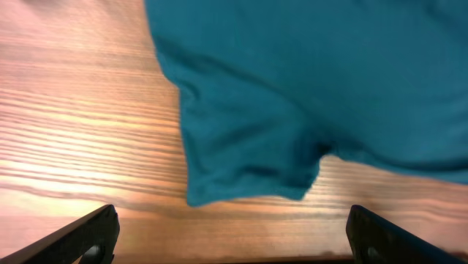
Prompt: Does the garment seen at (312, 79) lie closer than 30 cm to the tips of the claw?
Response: yes

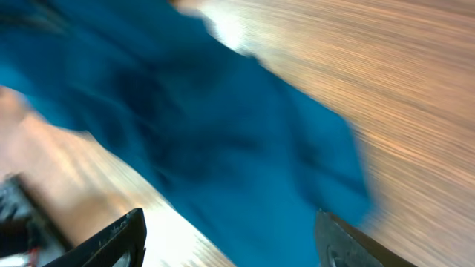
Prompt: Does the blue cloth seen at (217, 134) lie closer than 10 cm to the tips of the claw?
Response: no

